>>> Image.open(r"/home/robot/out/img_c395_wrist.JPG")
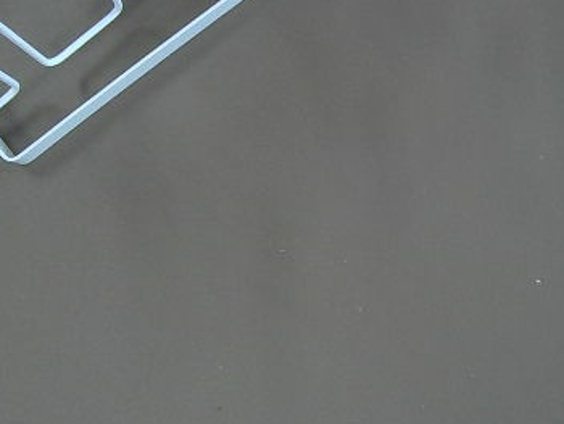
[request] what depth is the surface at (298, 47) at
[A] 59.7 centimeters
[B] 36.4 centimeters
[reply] [B]
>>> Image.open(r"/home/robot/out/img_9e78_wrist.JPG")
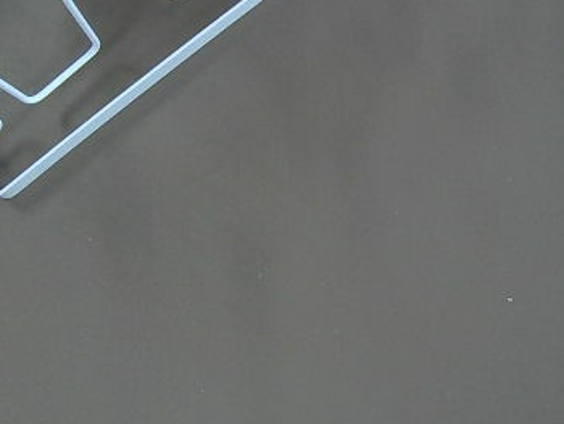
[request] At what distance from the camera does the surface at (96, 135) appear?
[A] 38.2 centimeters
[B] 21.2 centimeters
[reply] [A]
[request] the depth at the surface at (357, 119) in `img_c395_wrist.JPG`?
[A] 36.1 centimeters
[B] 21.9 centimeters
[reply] [A]
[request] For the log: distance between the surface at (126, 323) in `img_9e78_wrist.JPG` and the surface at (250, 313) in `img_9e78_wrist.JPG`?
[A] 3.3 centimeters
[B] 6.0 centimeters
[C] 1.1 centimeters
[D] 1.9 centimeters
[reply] [B]
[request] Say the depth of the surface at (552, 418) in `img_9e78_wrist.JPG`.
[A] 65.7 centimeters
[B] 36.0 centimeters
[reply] [B]
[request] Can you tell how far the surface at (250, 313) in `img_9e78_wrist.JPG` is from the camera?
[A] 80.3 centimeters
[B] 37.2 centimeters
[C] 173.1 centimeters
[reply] [B]
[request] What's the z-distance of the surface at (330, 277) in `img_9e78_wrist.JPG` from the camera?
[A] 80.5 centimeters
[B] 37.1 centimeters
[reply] [B]
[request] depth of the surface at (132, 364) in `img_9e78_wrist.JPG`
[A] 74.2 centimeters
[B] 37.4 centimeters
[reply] [B]
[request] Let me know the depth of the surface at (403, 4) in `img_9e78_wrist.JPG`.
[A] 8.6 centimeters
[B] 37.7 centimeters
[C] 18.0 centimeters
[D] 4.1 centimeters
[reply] [B]
